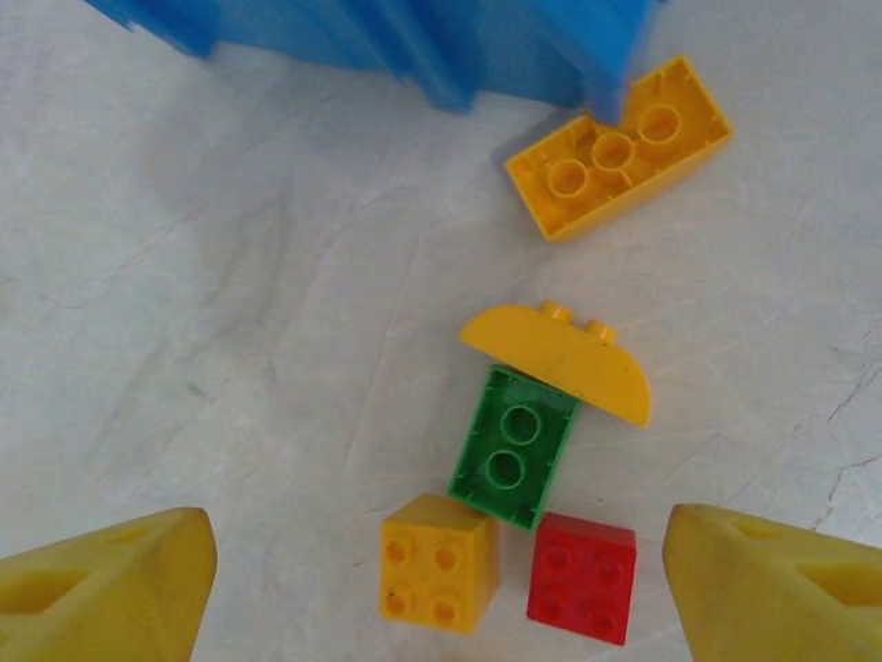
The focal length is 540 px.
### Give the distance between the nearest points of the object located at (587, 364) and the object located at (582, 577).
Approximately 1.6 in

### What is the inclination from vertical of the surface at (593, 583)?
Approximately 86 deg

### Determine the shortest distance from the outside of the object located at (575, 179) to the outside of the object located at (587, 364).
Approximately 0.8 in

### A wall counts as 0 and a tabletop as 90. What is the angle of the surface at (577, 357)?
Approximately 89 deg

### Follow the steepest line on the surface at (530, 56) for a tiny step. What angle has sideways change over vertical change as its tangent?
Approximately 5 deg

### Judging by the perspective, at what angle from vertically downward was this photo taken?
Approximately 19 deg

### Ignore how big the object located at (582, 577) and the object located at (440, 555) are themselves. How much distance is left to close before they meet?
Approximately 0.5 in

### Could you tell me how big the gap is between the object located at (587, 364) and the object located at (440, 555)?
Approximately 1.9 in

